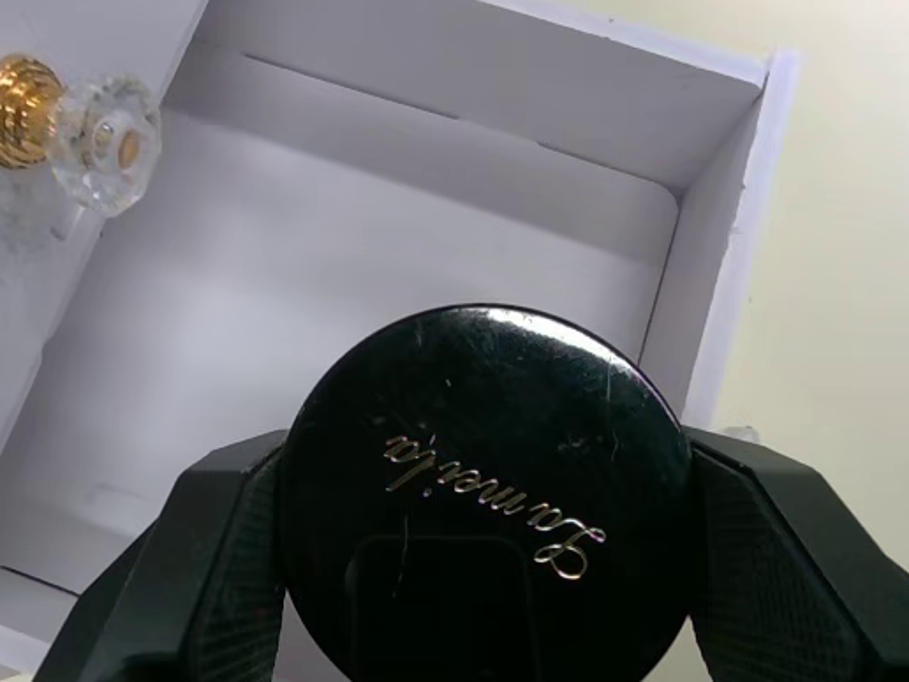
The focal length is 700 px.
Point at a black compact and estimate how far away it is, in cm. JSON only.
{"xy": [490, 527], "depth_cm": 7.6}
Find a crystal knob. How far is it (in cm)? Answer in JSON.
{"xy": [94, 127], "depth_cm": 8.5}
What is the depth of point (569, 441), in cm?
7.7
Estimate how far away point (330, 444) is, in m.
0.079
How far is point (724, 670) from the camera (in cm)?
7.4
